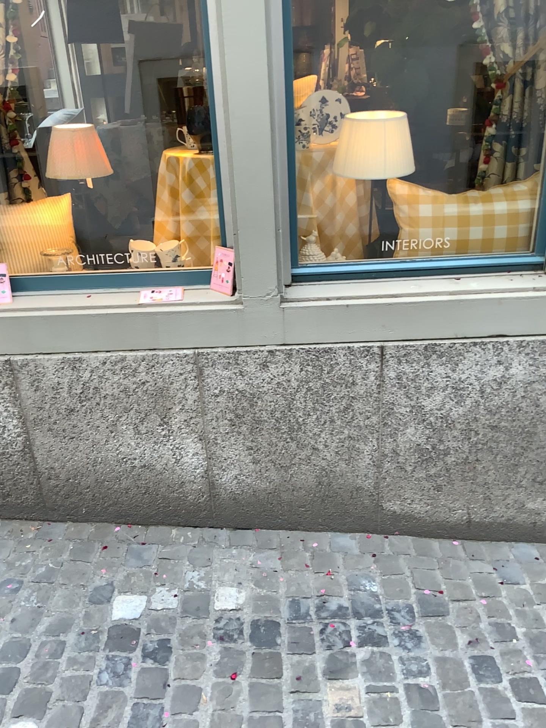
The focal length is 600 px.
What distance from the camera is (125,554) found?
83.5 inches

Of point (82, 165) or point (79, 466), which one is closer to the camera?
point (82, 165)

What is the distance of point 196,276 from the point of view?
2.09 m

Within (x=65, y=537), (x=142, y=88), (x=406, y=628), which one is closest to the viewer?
(x=406, y=628)

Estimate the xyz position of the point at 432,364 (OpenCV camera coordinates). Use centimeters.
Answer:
(54, 3, 202)

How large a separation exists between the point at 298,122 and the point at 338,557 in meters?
1.69

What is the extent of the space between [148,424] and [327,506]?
0.73 m

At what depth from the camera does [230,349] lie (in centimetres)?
201

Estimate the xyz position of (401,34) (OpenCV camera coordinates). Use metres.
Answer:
(0.64, -1.59, 2.99)

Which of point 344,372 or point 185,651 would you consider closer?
point 185,651

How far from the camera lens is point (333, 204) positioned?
2.27 m

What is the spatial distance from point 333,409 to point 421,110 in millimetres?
1701

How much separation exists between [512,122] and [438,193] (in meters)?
0.34

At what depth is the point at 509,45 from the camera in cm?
202

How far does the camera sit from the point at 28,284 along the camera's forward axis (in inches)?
82.0

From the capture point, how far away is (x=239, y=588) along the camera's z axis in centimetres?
201

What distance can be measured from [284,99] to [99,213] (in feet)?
6.75

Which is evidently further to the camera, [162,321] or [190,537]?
[190,537]

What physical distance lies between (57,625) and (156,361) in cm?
87

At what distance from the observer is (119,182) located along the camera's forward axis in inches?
136

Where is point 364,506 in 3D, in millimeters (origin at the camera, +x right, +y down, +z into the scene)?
(342, 557, 2238)

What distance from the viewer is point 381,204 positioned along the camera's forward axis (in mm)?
2463

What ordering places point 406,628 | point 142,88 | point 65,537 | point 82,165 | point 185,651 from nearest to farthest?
1. point 185,651
2. point 406,628
3. point 82,165
4. point 65,537
5. point 142,88
